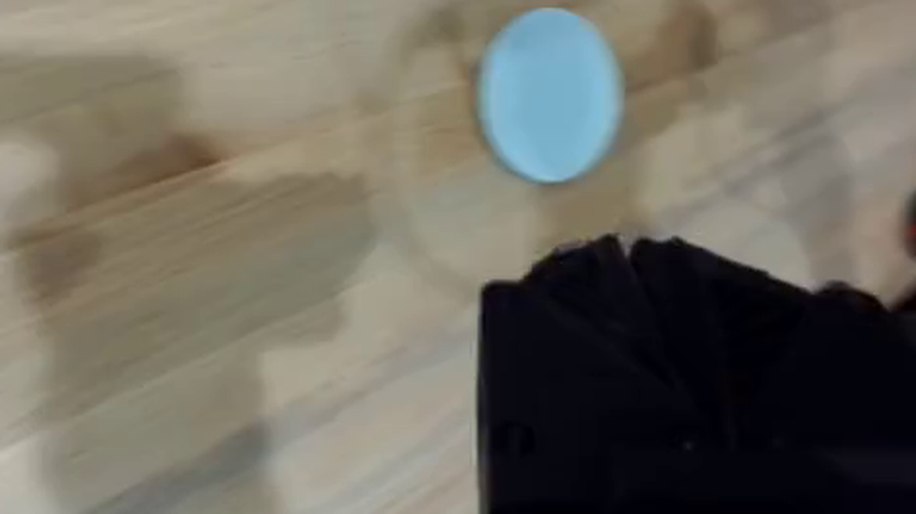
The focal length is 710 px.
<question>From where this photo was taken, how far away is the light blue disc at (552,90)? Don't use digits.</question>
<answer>Four hundred seventy-two millimetres.</answer>
